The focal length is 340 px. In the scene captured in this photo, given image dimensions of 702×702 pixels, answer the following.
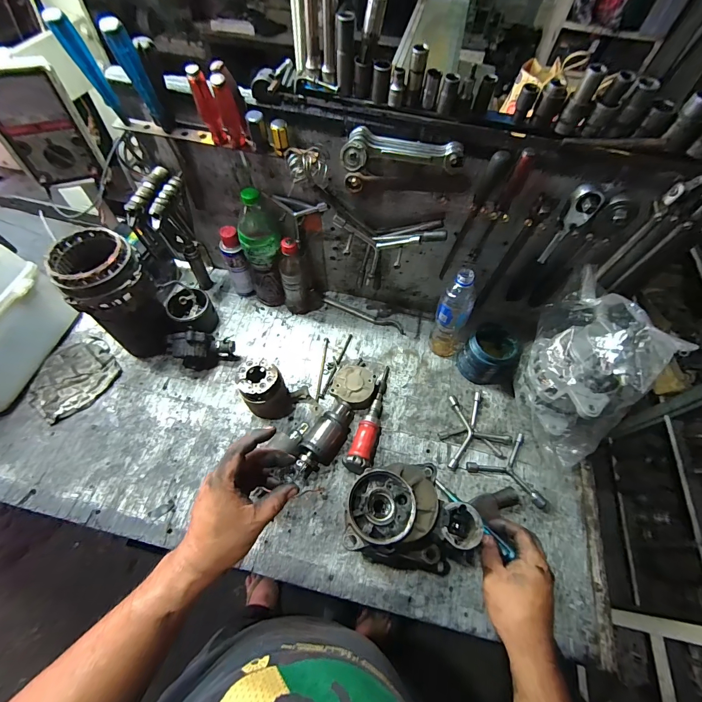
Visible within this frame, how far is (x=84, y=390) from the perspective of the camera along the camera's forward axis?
0.670 metres

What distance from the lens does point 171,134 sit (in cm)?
52.3

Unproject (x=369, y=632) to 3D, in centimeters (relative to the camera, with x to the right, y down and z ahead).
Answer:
(6.3, 94.2, 114.7)

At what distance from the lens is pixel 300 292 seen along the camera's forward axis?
2.426 feet

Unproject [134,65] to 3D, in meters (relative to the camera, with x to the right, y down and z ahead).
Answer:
(-0.279, -0.368, 0.440)

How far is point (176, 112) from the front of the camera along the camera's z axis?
0.527 meters

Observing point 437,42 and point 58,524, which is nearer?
point 437,42

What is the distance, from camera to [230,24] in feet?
6.830

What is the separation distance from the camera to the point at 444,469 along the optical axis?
0.627 metres

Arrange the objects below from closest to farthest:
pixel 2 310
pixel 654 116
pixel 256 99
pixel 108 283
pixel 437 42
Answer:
1. pixel 654 116
2. pixel 256 99
3. pixel 108 283
4. pixel 2 310
5. pixel 437 42

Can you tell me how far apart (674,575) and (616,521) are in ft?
0.827

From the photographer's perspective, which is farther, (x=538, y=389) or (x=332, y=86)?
(x=538, y=389)

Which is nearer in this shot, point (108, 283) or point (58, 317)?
point (108, 283)

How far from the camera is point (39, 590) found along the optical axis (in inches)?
46.81

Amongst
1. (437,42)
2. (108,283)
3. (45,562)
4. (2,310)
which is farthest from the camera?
(45,562)

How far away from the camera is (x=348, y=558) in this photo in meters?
0.551

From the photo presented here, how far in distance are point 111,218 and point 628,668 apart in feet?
5.924

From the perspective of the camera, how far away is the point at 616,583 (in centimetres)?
131.6

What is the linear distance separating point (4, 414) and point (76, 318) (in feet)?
0.730

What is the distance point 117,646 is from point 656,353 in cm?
68.4

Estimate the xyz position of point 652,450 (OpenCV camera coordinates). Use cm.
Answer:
(116.9, 38.4, 132.6)

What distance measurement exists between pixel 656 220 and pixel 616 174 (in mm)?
85

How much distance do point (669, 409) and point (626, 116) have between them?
1.264 metres
